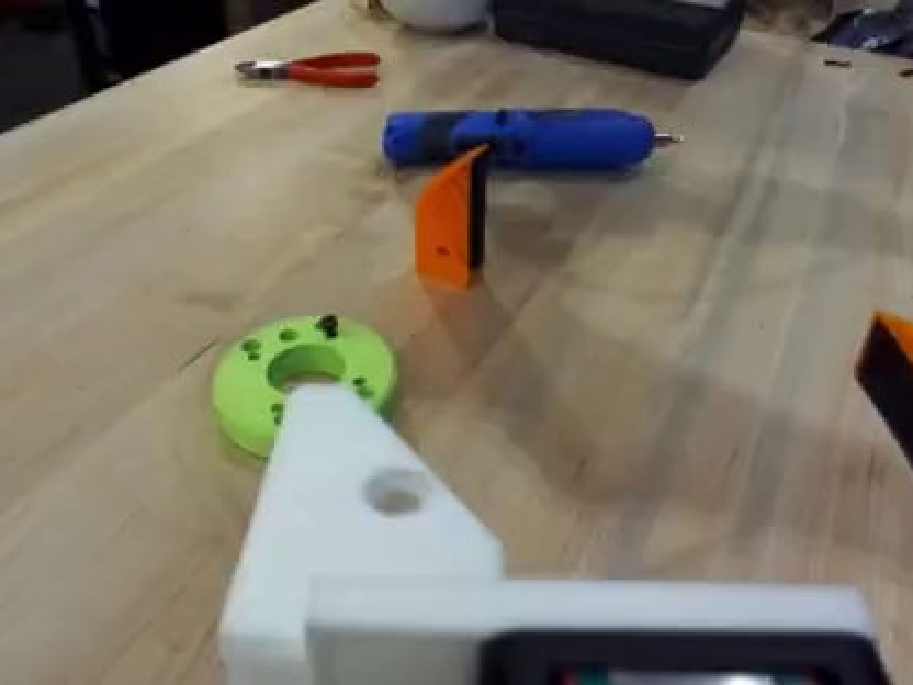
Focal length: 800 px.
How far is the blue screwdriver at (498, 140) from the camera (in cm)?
63.6
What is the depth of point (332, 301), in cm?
47.2
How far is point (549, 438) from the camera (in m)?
0.391
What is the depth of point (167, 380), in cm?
41.2
